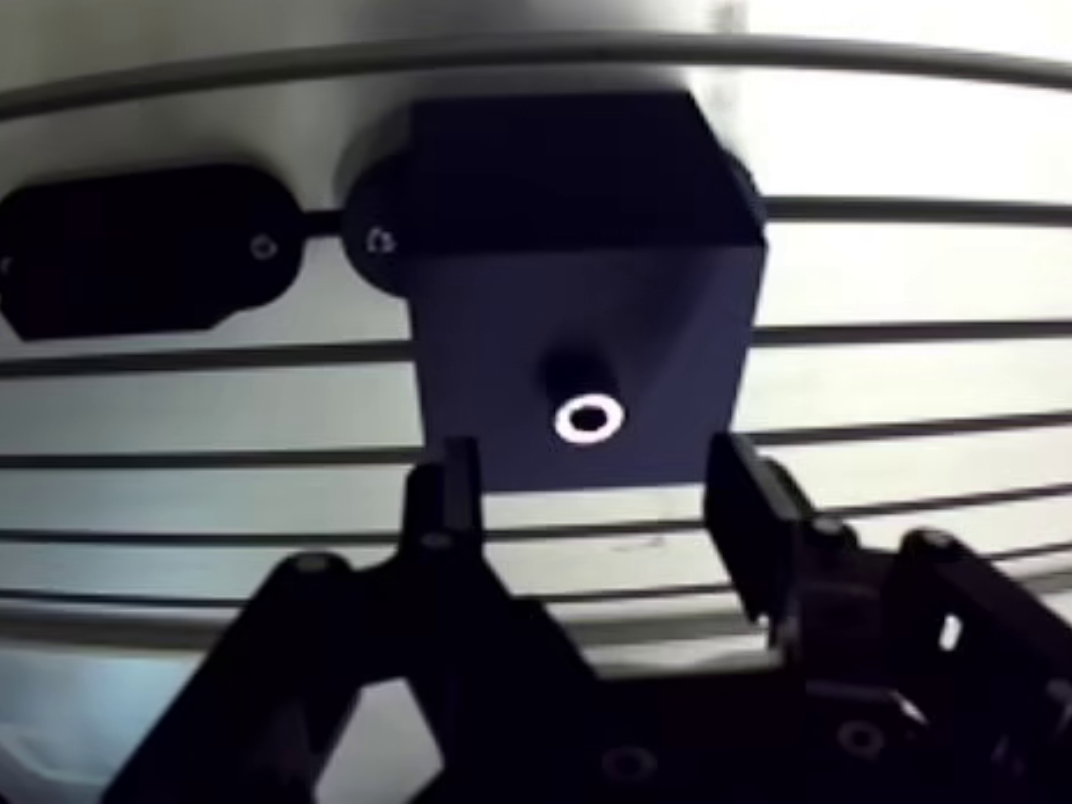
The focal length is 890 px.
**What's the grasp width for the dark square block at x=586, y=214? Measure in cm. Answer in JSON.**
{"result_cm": 7.5}

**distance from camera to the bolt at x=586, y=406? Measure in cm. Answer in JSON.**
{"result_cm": 19.5}

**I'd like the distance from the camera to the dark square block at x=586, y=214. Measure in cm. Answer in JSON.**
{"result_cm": 18.1}

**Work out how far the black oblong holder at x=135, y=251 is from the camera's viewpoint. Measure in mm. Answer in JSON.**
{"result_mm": 240}

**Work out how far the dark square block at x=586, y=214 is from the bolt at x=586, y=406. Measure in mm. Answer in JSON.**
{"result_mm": 43}

